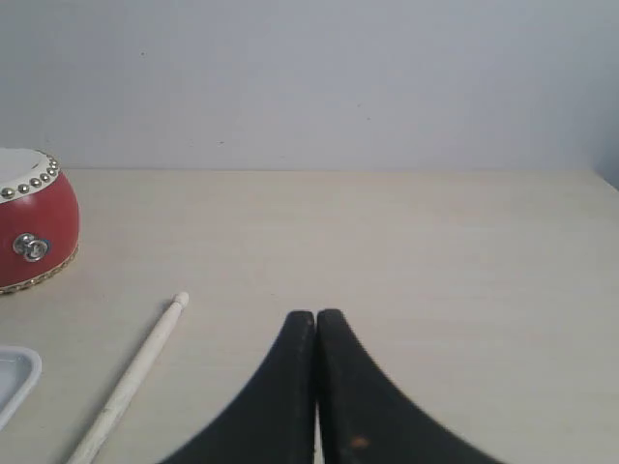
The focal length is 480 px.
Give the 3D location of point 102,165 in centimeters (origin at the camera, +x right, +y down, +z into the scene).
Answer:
(-29.8, -6.7, 69.4)

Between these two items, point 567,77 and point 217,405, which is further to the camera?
point 567,77

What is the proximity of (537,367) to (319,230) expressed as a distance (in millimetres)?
257

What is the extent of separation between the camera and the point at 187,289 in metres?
0.444

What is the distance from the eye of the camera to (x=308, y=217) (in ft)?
1.853

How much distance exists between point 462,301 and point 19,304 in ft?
1.289

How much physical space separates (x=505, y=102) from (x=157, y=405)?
0.547m

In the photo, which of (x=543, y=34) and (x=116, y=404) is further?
(x=543, y=34)

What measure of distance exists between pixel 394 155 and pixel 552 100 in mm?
214

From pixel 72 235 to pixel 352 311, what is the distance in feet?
0.904

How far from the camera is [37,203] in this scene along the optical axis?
41.7 centimetres

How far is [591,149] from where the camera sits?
666mm

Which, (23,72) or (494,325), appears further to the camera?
(23,72)

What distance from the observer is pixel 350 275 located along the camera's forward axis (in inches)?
18.30

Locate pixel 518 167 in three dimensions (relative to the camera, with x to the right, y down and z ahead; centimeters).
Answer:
(30.0, -6.4, 68.3)

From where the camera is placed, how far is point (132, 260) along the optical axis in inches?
19.13

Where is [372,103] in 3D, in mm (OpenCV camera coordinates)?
(86, -145, 636)

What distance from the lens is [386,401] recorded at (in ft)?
0.251

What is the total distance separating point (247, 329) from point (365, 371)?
32.5 centimetres

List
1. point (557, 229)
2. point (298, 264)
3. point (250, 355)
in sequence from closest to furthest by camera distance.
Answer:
point (250, 355) < point (298, 264) < point (557, 229)

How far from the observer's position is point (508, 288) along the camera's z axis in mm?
448

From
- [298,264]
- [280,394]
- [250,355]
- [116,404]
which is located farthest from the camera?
[298,264]

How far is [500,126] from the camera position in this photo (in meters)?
0.650
